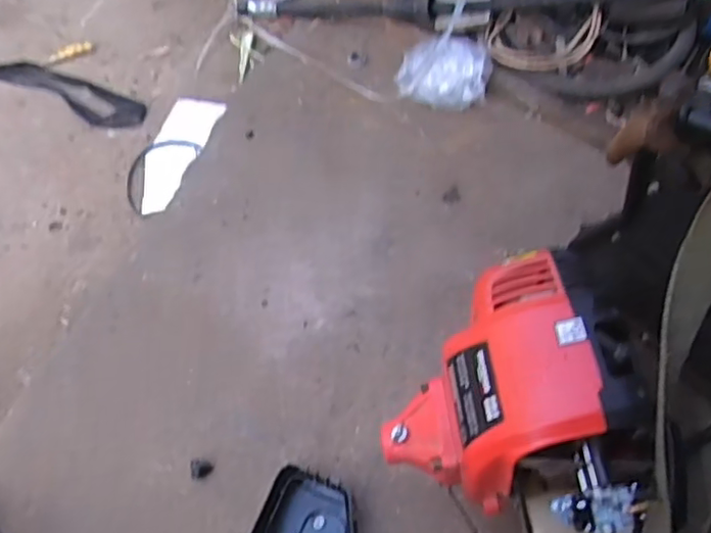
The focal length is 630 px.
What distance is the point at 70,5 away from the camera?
1.52 metres

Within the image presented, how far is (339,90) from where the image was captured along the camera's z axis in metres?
1.03

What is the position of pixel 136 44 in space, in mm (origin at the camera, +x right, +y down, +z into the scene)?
(-446, -460, 1372)

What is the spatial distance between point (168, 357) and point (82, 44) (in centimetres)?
85.3

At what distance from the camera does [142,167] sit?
3.836ft

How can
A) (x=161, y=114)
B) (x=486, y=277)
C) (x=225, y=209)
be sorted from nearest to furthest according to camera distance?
(x=486, y=277), (x=225, y=209), (x=161, y=114)

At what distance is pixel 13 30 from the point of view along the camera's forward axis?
60.88 inches

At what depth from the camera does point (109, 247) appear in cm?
110.6

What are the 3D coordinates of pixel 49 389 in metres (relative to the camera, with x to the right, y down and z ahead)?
(-0.380, 0.154, 0.863)

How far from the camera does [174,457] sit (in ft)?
2.61

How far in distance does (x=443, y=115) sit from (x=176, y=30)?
69.0 cm

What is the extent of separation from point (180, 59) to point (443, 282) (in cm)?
78.5

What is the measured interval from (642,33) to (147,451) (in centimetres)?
92.9

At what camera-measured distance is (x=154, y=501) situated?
771 mm

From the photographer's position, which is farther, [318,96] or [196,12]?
[196,12]

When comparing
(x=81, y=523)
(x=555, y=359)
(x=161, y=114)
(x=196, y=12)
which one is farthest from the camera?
(x=196, y=12)

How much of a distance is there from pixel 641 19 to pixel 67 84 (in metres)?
1.10

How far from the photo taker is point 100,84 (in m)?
1.33

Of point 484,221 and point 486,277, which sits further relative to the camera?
point 484,221

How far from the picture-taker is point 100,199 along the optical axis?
45.95 inches

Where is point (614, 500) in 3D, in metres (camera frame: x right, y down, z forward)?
(0.192, 0.174, 0.452)

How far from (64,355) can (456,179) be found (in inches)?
22.73

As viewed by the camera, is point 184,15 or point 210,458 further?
point 184,15
